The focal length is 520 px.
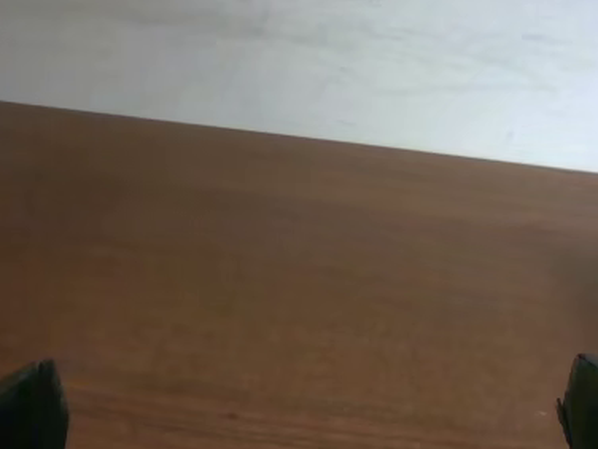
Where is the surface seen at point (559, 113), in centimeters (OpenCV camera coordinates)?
(29.9, -12.7, 57.4)

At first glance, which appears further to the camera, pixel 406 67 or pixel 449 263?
pixel 406 67

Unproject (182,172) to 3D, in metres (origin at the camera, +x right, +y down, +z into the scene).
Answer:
(-0.121, -0.054, 0.543)

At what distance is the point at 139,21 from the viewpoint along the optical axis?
23.81 inches

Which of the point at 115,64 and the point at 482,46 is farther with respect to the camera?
the point at 115,64

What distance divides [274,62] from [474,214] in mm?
288

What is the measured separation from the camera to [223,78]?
2.043ft

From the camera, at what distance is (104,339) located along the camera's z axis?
1.125 feet

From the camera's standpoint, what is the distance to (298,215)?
1.587ft

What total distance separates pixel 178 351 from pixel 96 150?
0.33 meters

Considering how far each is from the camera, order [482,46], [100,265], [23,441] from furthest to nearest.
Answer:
1. [482,46]
2. [100,265]
3. [23,441]

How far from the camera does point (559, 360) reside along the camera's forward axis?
1.129 ft

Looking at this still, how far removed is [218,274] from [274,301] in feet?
0.17

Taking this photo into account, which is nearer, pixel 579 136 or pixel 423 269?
pixel 423 269

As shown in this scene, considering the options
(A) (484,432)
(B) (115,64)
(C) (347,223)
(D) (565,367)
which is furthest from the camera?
(B) (115,64)

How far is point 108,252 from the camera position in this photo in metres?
0.42

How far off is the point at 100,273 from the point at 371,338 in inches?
8.20

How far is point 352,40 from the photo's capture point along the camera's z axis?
1.879 feet

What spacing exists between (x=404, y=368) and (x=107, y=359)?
18.7 cm

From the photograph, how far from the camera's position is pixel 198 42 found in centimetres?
60.5

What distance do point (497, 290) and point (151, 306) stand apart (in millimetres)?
263

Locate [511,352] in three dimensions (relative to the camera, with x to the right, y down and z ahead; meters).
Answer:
(0.145, 0.087, 0.349)

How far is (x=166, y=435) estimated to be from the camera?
285 mm
